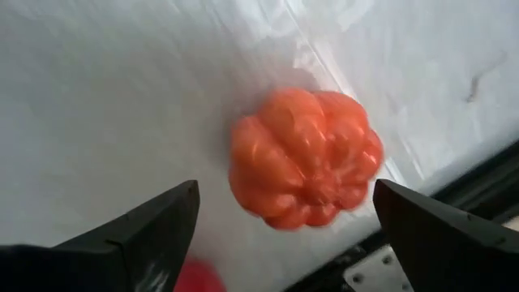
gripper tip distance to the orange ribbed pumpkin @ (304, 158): 1.6 centimeters
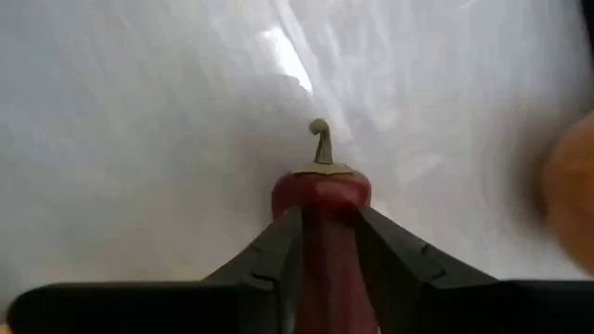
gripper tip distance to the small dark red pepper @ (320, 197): 1.3 centimeters
